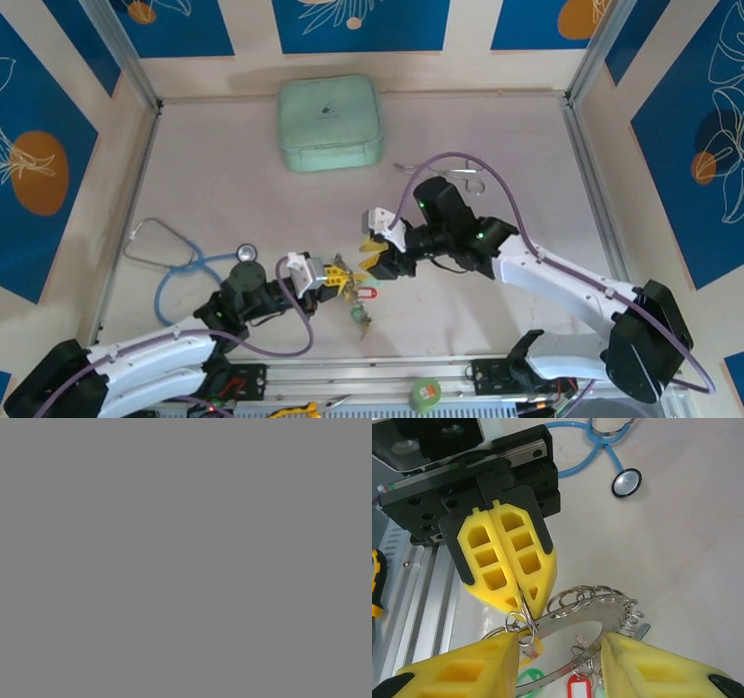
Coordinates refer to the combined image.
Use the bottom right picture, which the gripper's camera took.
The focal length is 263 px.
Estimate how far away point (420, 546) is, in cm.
35.8
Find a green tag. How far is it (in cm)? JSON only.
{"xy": [529, 677], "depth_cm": 25.2}
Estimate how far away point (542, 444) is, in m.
0.155
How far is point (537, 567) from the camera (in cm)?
14.1
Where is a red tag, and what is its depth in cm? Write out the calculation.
Pixel: (580, 697)
Edges: (567, 693), (591, 693)
Size in pixels = 591 - 567 = 24 px
Real size: about 2.2 cm
Distance = focal length * real size / size in pixels = 263 * 2.2 / 24 = 24.1 cm
